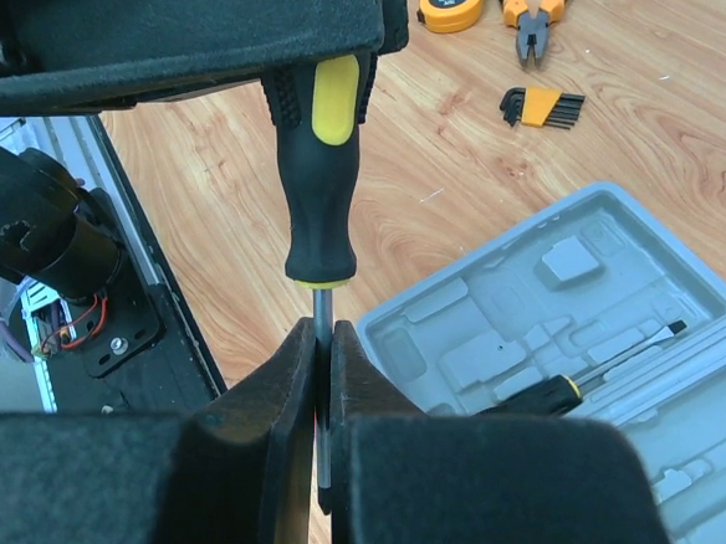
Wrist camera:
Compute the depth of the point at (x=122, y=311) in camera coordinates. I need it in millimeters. 398mm
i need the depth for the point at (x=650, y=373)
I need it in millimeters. 267mm
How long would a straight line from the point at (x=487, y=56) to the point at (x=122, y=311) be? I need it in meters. 0.389m
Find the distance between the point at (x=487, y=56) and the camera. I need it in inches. 17.1in
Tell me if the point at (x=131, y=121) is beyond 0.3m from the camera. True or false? true
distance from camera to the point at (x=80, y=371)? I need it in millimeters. 386mm
